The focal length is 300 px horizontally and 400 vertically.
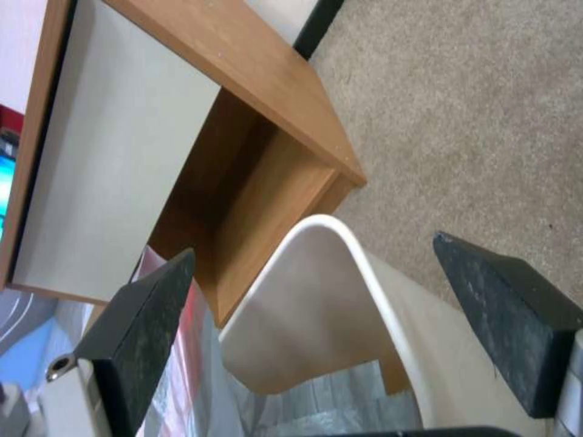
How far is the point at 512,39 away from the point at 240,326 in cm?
46.3

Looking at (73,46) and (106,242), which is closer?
(73,46)

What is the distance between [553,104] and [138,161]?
523 millimetres

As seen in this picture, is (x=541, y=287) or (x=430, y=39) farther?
(x=430, y=39)

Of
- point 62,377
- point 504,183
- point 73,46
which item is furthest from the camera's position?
point 504,183

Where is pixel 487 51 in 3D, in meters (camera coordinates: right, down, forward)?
(0.288, -0.185, 0.433)

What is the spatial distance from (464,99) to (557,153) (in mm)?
138

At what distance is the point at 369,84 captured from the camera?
0.597m

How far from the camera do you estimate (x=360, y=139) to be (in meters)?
0.577

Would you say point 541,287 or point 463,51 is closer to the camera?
point 541,287

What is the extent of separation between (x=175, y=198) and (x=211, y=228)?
0.107m

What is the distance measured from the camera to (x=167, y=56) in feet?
1.074

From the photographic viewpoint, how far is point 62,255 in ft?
1.452

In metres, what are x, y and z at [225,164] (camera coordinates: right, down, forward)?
(-0.182, -0.112, 0.810)

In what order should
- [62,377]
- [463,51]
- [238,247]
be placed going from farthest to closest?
1. [238,247]
2. [463,51]
3. [62,377]

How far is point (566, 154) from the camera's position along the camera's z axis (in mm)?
333

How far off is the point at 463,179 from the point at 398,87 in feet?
0.637

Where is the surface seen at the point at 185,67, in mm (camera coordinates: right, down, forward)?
(-122, -131, 341)

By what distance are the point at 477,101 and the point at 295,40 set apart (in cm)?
45.4

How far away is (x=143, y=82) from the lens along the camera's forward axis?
338 millimetres

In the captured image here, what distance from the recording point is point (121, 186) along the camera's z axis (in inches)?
16.14

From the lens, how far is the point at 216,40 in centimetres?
38.7

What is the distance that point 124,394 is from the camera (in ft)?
0.246
